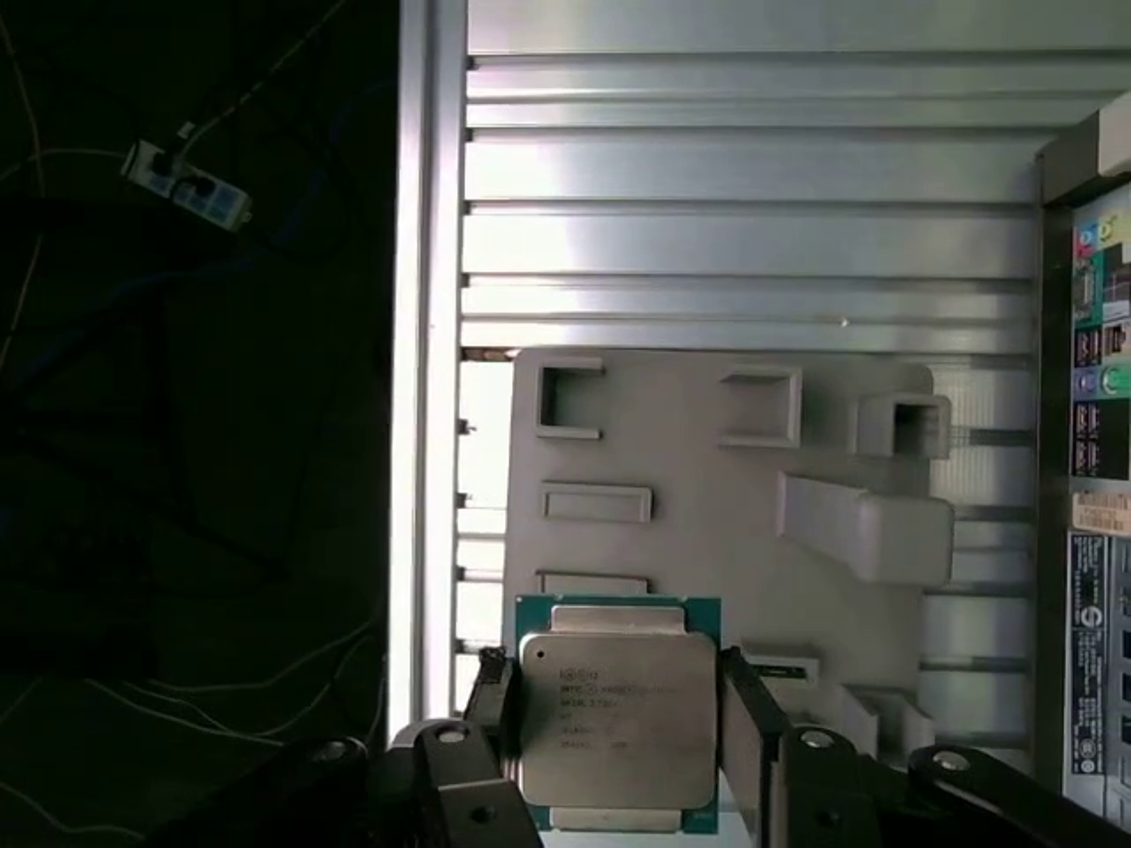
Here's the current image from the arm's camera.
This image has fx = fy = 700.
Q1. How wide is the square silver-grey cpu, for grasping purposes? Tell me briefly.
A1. Around 4.0 centimetres, I'd say.

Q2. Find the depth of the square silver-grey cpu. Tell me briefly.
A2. Looks like 14.9 centimetres.

